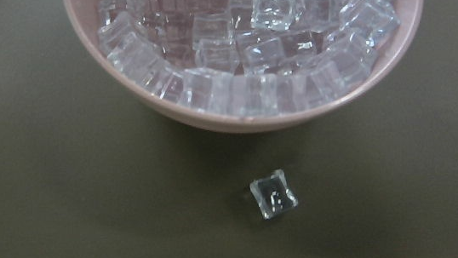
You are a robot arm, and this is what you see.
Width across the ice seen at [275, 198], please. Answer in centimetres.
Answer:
2.2 centimetres
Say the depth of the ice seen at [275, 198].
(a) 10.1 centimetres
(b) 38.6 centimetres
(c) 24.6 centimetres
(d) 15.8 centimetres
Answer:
c
